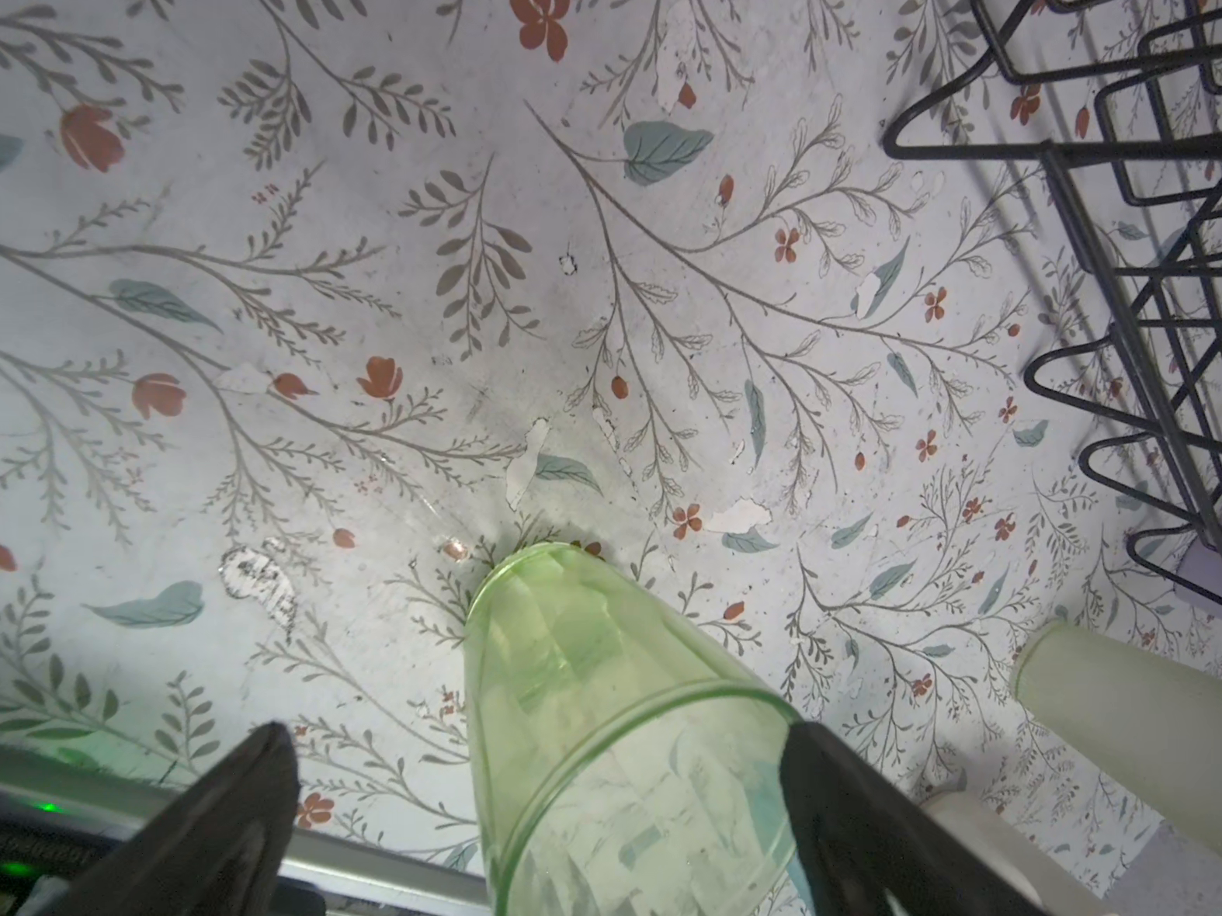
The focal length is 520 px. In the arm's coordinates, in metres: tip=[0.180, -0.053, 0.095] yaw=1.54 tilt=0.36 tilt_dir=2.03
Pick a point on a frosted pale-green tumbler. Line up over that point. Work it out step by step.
Frosted pale-green tumbler: pixel (628, 733)
Where the gripper would land: (454, 533)
Offset right in the picture ≈ 0.019 m
Offset up in the picture ≈ -0.004 m
Picture right, in the arm's axes = (cos(yaw), sin(yaw)) = (cos(1.54), sin(1.54)) = (0.031, 1.000)
Picture up, in the arm's axes = (-sin(yaw), cos(yaw)) = (-1.000, 0.031)
Move = offset right · picture right + offset up · picture up = 0.019 · (0.031, 1.000) + (-0.004) · (-1.000, 0.031) = (0.005, 0.019) m
Goal = tip + move = (0.180, -0.053) + (0.005, 0.019) = (0.185, -0.034) m
Distance to move = √(0.005² + 0.019²) = 0.01965 m
Already lined up (within 0.02 m)? 0.01965 < 0.02, so yes
